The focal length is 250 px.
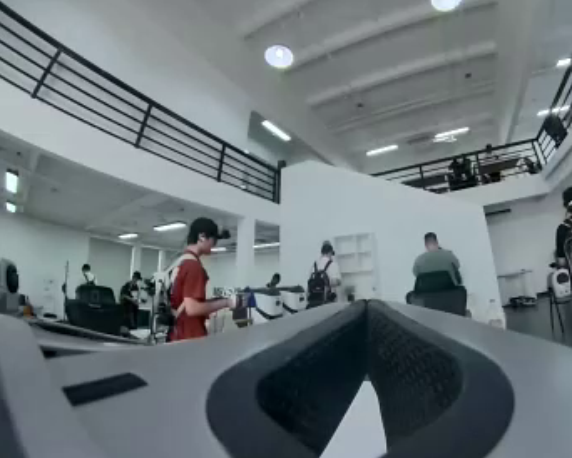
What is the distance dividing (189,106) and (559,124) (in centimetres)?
699.5

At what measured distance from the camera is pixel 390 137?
769.3 cm

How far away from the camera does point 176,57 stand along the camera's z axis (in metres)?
3.93

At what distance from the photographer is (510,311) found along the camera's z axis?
3.63 metres

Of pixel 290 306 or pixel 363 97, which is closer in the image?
pixel 290 306

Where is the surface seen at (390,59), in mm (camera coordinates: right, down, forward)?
(2288, -4062, 4776)

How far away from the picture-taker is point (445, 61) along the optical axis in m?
4.26

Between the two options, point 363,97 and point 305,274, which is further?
point 363,97

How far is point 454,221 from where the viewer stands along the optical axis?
3.32 m

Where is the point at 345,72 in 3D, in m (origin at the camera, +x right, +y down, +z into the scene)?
(1.303, -3.931, 5.472)

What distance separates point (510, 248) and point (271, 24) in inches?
290.83

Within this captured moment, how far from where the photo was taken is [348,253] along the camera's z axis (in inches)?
169.51

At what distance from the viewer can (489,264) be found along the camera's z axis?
2.91 m

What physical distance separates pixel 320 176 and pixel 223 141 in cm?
196.1

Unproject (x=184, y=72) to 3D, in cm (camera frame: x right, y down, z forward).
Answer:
(-196.9, -264.0, 408.3)

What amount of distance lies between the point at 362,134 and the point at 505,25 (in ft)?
17.80

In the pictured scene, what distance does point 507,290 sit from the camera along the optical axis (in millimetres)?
4205

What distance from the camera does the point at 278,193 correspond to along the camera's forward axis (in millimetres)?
5745

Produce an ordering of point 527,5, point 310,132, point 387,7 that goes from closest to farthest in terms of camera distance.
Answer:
point 527,5 → point 387,7 → point 310,132

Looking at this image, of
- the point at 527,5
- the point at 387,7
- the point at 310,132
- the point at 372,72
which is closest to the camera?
the point at 527,5

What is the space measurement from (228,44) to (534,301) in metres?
8.54

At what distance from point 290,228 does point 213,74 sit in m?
3.42

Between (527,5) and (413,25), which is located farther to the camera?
(413,25)
